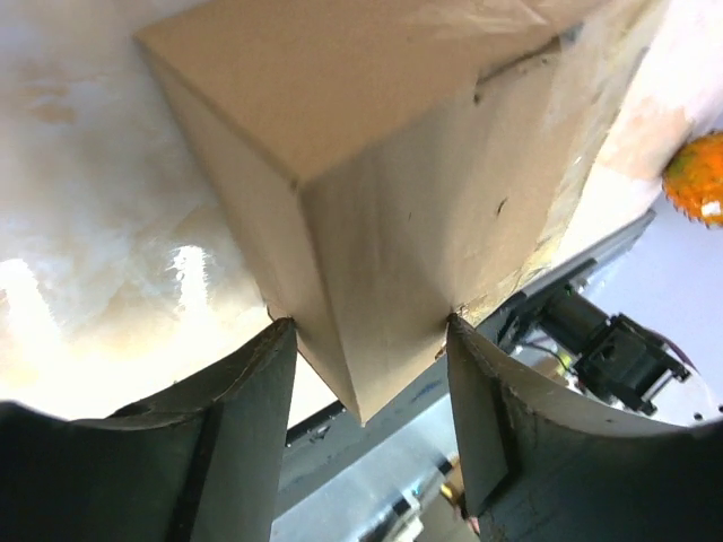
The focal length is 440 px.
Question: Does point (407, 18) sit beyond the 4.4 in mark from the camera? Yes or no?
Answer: No

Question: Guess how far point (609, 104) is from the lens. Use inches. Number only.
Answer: 4.5

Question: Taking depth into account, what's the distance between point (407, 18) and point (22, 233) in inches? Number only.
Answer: 3.8

